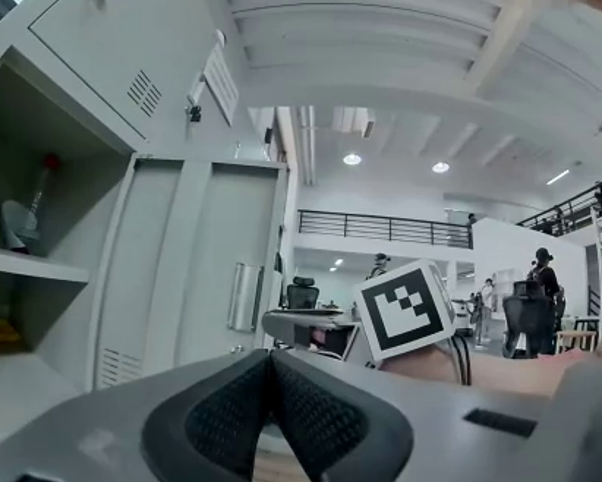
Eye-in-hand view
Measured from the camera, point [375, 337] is 0.164 m away.
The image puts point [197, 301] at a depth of 0.278 m.
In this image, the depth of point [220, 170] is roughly 0.320 m.
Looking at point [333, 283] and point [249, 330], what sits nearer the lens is point [249, 330].
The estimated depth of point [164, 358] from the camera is 0.239 m.
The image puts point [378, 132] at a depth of 4.914 m.
